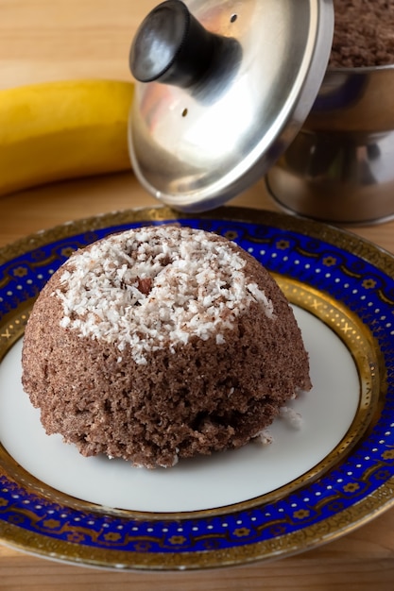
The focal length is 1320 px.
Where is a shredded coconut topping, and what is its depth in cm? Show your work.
Location: (156, 290)
Edge pixels: (54, 294), (256, 284)
Apparent size = sqrt((256 - 54)^2 + (294 - 284)^2) = 202 px
Real size ≈ 7.8 cm
Depth = focal length * real size / apparent size = 1320 * 7.8 / 202 = 51.0 cm
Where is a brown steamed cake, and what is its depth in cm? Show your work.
Location: (162, 347)
Edge pixels: (23, 356), (300, 339)
Apparent size = sqrt((300 - 23)^2 + (356 - 339)^2) = 278 px
Real size ≈ 10.6 cm
Depth = focal length * real size / apparent size = 1320 * 10.6 / 278 = 50.3 cm
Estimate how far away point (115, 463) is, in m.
0.510
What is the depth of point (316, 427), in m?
0.520
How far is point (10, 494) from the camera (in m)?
0.487
